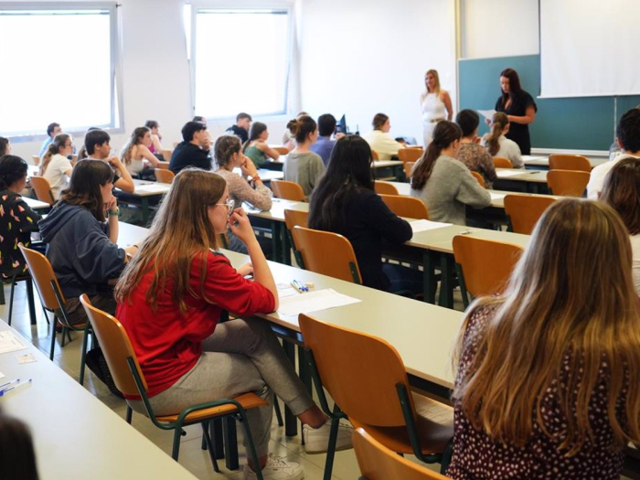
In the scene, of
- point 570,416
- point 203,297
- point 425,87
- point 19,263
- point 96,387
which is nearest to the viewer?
point 570,416

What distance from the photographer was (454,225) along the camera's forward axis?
4.60 meters

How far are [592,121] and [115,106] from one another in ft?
22.3

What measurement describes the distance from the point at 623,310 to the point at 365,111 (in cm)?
1140

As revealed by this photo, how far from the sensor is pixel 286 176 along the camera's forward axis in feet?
22.2

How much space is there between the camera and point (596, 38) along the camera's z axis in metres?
9.57

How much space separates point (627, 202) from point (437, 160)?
2.17 meters

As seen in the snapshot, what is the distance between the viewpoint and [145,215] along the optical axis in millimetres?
7022

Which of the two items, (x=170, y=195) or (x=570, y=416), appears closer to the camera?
(x=570, y=416)

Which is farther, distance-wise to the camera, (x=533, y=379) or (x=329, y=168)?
(x=329, y=168)

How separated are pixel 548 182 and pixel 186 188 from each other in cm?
427

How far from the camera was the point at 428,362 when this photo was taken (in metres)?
2.31

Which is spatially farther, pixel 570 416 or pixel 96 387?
pixel 96 387

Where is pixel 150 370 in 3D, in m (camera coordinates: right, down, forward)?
(-0.55, 0.42, 2.61)

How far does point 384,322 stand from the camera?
2.71 meters

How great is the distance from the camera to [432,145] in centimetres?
512

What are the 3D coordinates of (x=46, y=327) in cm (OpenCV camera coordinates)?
(-174, 56, 506)

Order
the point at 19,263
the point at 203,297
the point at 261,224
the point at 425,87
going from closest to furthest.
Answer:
1. the point at 203,297
2. the point at 19,263
3. the point at 261,224
4. the point at 425,87

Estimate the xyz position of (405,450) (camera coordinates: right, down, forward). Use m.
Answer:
(0.24, 0.60, 2.37)

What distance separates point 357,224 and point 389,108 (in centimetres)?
865

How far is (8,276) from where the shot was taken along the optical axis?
4772 millimetres

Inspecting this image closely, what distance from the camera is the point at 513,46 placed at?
1063 cm

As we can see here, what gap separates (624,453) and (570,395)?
0.25 meters
